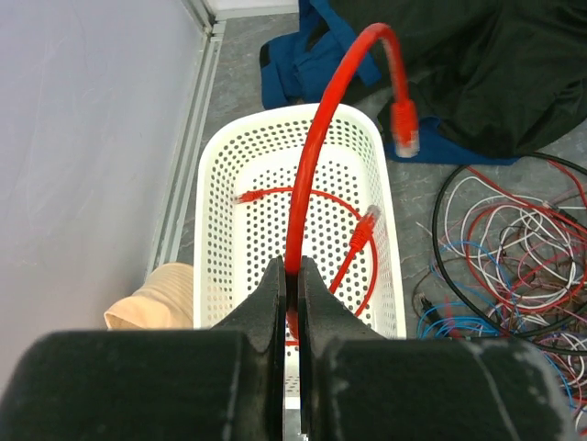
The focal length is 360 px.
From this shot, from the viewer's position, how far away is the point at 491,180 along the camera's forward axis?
1.562 ft

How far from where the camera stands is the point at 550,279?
1.389 ft

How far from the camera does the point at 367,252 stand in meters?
0.480

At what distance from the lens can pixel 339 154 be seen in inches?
20.70

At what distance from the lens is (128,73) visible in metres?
0.527

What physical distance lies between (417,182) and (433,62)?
15.5 centimetres

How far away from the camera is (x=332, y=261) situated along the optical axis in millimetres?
488

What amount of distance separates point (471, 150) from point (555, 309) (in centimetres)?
20.8

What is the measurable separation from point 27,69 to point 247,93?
12.12 inches

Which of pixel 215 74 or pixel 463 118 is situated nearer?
pixel 463 118

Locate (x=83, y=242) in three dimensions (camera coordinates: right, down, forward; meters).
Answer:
(-0.285, 0.027, 0.473)

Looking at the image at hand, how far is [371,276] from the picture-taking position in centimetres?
47.1

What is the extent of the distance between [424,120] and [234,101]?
0.321 meters

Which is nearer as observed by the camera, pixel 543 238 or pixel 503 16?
pixel 503 16

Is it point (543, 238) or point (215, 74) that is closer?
point (543, 238)

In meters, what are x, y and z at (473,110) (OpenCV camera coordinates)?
(0.198, -0.126, 0.404)

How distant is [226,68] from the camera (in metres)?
0.632
